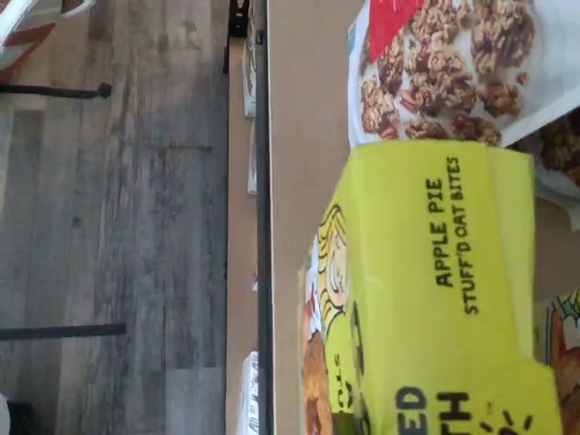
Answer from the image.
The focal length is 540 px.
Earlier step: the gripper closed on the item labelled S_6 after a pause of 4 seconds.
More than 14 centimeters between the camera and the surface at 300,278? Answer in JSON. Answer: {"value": true}
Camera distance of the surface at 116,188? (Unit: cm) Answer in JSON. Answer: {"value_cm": 105.1}
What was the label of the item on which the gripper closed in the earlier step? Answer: The gripper closed on the item labelled S_6.
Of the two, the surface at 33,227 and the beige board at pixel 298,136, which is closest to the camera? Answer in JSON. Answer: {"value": "beige board at pixel 298,136"}
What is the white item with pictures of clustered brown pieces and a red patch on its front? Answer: A bag of granola clusters
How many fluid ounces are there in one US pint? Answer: 16 fluid ounces
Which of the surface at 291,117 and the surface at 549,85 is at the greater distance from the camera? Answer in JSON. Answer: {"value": "surface at 291,117"}
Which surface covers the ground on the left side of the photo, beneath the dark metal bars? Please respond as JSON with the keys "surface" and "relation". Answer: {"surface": "grey wood-look floor", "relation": "under the dark metal bars"}
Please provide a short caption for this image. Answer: Packaged snacks above a wood-look floor
